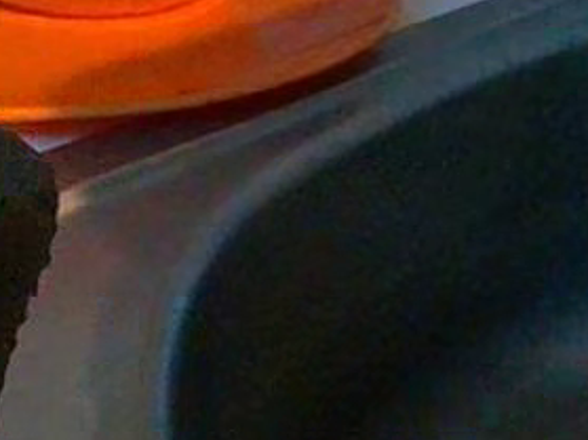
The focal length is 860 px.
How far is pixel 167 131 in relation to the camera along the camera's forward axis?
0.20m

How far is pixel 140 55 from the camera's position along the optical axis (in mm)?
232

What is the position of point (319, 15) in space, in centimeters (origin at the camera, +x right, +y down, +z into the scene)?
(0.7, -6.4, 25.8)

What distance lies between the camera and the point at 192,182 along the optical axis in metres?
0.19

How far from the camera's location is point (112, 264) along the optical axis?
16.2 centimetres

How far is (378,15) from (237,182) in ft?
0.27

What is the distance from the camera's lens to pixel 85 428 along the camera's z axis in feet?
0.43

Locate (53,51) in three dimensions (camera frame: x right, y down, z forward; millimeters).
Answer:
(-69, -48, 232)

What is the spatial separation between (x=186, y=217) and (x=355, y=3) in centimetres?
11.7

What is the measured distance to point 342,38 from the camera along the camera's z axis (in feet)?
0.76

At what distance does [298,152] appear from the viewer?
8.18 inches

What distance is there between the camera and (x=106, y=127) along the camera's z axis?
0.20 metres

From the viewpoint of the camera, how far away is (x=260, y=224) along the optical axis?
0.634ft

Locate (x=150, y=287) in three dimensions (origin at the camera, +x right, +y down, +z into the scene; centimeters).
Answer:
(-2.7, 1.2, 15.9)
